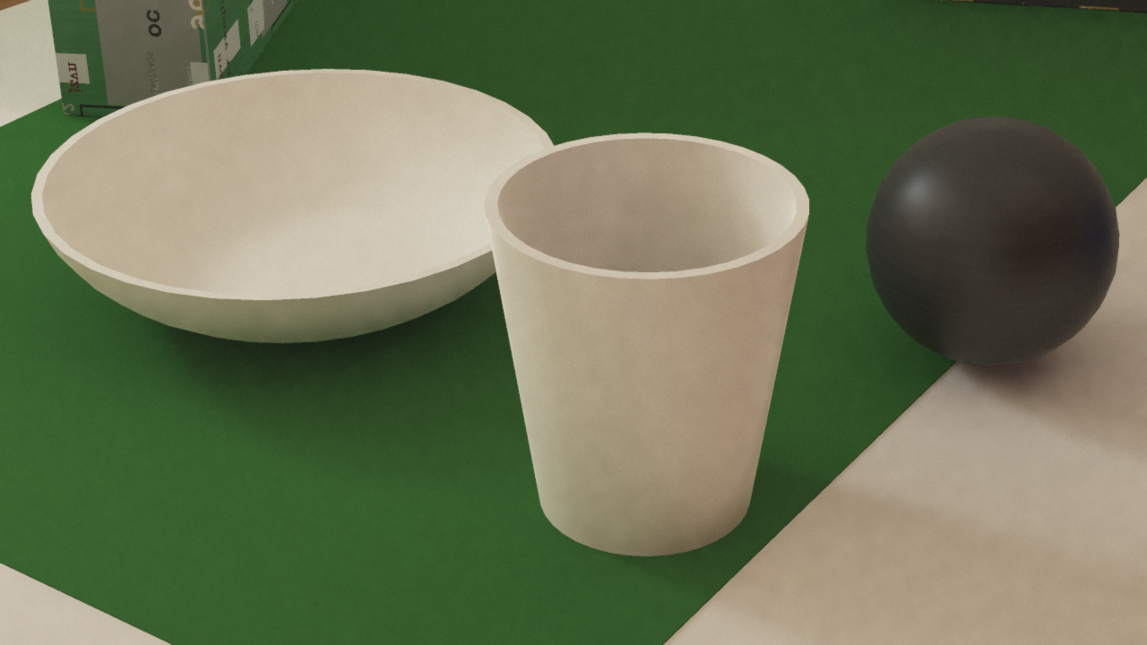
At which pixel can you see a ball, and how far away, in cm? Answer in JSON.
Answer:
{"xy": [992, 241], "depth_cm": 54.9}

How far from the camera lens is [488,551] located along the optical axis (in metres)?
0.518

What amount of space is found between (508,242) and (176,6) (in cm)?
27.4

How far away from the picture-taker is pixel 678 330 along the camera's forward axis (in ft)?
1.558

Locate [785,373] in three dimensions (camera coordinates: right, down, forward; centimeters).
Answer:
(5.8, 1.4, 58.8)

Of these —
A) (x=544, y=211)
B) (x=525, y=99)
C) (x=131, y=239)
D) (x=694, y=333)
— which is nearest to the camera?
(x=694, y=333)

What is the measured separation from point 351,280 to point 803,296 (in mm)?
131

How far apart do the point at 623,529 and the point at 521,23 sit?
1.114 feet

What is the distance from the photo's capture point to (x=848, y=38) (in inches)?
31.23

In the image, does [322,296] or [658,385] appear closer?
[658,385]

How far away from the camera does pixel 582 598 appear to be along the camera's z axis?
1.646ft

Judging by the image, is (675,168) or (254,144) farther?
(254,144)

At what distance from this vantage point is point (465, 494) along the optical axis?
0.539 m

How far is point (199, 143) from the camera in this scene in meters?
0.673

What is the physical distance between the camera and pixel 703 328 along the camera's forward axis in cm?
47.6

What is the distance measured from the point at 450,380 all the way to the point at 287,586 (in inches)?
3.86

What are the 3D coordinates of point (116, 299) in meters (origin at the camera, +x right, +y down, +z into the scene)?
(-0.123, -0.006, 0.582)

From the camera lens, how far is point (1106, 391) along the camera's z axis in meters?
0.579
